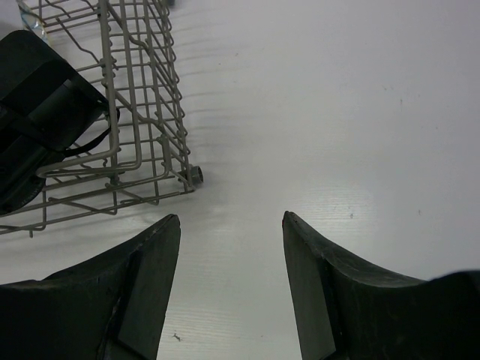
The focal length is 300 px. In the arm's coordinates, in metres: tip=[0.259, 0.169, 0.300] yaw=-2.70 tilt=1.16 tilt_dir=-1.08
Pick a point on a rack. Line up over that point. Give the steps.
Rack: at (143, 98)
Going straight down, the gripper lands at: (263, 251)
Gap right in the picture ≈ -0.174 m
Gap up in the picture ≈ 0.231 m
Picture right, in the arm's axes = (cos(yaw), sin(yaw)) = (cos(-2.70), sin(-2.70)) = (-0.904, -0.427)
Picture up, in the arm's axes = (-sin(yaw), cos(yaw)) = (0.427, -0.904)
Move = gap right × picture right + gap up × picture up = -0.174 × (-0.904, -0.427) + 0.231 × (0.427, -0.904) = (0.256, -0.135) m
New position = tip + move = (0.259, 0.169) + (0.256, -0.135) = (0.515, 0.034) m
Length of the move = √(0.256² + (-0.135)²) = 0.289 m
Lined up already (within 0.02 m)? 0.289 ≥ 0.02, so no
